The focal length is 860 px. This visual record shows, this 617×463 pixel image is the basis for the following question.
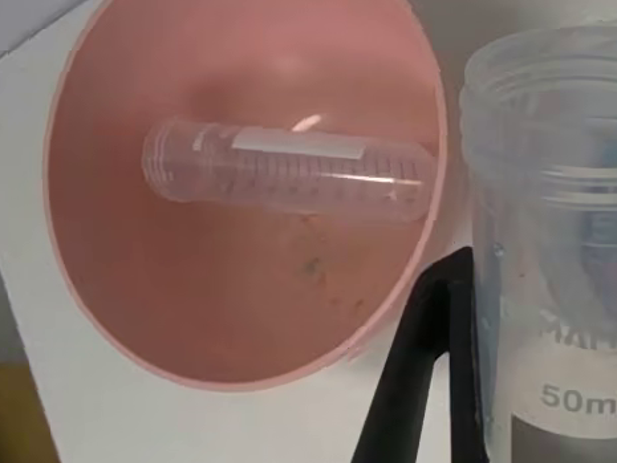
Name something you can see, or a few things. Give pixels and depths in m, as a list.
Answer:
- pink bowl (106,238): 0.331 m

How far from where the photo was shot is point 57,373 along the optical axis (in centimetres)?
42.6

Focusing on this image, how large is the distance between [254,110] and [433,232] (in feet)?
0.40

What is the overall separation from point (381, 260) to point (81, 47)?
125 millimetres

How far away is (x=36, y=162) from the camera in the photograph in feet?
1.45

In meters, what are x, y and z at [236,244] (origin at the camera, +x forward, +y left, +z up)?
(0.356, 0.026, -0.006)

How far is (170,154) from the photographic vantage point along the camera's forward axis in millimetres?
329

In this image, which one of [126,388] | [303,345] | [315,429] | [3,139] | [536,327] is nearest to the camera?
[536,327]

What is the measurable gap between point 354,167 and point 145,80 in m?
0.09

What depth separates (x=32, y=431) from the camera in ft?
4.72

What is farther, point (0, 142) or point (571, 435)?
point (0, 142)

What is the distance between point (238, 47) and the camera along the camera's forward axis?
33.9 cm

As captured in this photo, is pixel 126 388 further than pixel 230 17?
Yes

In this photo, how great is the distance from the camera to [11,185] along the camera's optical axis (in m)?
0.45

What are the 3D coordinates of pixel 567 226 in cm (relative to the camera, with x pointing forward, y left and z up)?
(9.2, -2.8, 0.1)

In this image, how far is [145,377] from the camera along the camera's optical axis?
0.40 meters

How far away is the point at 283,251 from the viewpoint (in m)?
0.35

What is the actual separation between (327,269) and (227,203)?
4.5 centimetres
